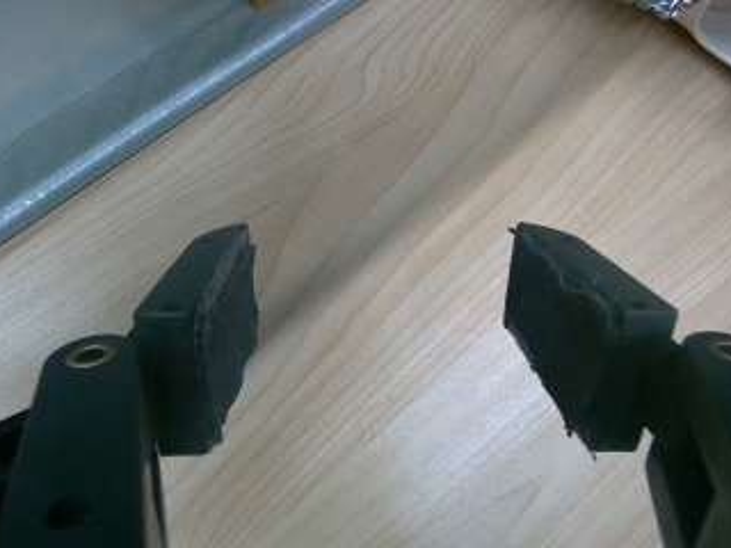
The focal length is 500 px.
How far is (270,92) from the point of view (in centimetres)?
18.9

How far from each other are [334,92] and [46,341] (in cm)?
13.7

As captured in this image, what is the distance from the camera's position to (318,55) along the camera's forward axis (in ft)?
0.637

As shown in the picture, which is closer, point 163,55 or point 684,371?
point 684,371

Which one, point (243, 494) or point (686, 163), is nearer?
point (243, 494)

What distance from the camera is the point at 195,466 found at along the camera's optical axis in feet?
0.525

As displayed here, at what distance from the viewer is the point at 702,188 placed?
20.4 cm

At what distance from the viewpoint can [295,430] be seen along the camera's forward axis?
16.6 centimetres

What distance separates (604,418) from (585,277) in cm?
2.4

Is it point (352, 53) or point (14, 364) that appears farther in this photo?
point (352, 53)

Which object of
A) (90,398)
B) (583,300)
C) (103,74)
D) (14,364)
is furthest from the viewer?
(103,74)

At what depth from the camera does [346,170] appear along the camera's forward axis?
18.6cm

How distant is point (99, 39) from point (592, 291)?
0.194 meters

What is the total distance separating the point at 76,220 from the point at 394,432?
134mm

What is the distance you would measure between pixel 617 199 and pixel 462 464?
11.9 centimetres

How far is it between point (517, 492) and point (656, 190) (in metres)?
0.129

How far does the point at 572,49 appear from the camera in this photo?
0.209 metres

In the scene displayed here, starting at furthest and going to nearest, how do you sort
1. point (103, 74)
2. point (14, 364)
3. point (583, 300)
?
1. point (103, 74)
2. point (14, 364)
3. point (583, 300)

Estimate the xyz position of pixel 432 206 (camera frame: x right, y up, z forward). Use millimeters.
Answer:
(25, 25, 188)

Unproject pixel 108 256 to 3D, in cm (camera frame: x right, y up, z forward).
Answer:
(-9.0, 0.6, 16.9)

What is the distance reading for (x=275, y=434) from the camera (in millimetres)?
165

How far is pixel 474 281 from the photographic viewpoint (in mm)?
184

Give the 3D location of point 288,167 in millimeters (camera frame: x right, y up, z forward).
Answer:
(-29, 40, 184)
